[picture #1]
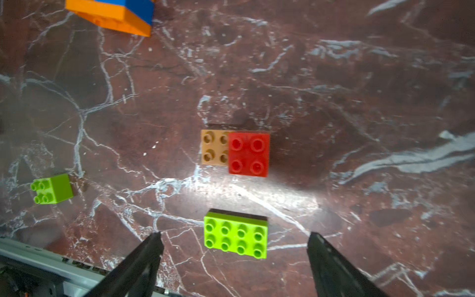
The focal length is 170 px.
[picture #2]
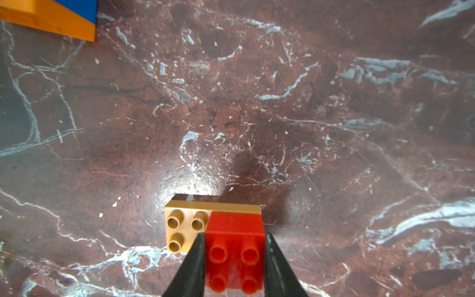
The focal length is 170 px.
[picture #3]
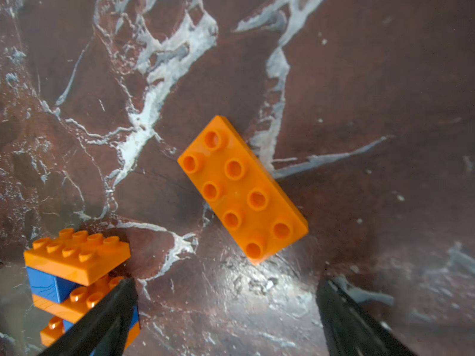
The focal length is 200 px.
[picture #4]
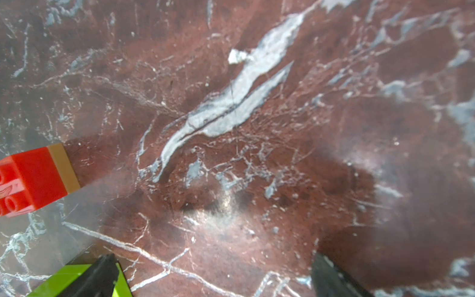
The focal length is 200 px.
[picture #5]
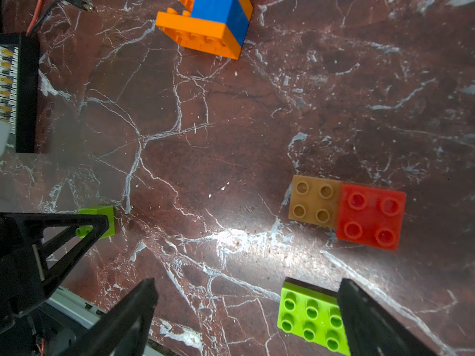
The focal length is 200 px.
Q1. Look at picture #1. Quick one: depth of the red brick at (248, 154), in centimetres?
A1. 12.9

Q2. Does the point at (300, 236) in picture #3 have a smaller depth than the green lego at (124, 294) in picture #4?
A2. yes

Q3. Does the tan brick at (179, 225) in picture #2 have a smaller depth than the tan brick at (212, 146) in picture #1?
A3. yes

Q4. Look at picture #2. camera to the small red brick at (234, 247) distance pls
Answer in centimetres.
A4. 8.5

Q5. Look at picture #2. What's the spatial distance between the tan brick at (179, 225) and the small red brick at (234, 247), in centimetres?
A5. 4.4

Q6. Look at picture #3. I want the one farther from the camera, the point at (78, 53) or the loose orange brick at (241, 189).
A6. point at (78, 53)

